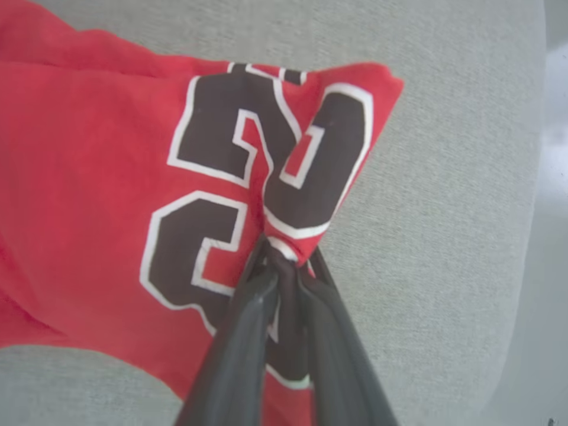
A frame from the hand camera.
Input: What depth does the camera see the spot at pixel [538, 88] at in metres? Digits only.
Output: 0.255
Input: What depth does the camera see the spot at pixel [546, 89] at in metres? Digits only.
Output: 0.262
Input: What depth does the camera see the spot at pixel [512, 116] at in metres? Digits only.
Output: 0.239
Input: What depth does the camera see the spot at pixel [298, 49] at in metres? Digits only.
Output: 0.177
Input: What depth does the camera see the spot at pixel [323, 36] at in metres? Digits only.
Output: 0.182
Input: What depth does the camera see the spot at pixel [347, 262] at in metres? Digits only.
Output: 0.190
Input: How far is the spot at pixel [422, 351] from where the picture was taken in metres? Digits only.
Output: 0.214
